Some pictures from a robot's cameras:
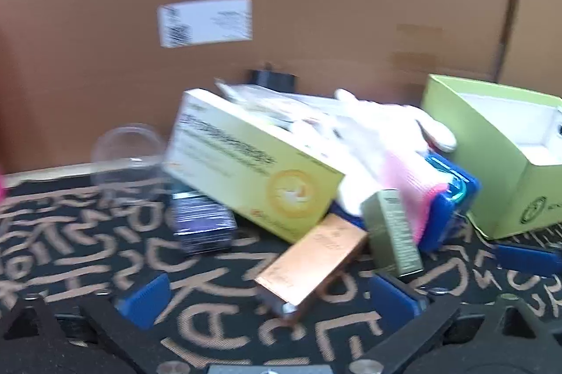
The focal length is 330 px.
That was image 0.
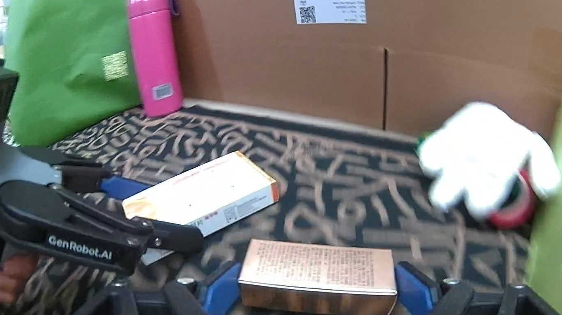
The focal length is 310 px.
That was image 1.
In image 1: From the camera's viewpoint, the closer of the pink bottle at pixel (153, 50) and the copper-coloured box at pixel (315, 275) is the copper-coloured box.
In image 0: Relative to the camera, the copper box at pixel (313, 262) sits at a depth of 196 mm.
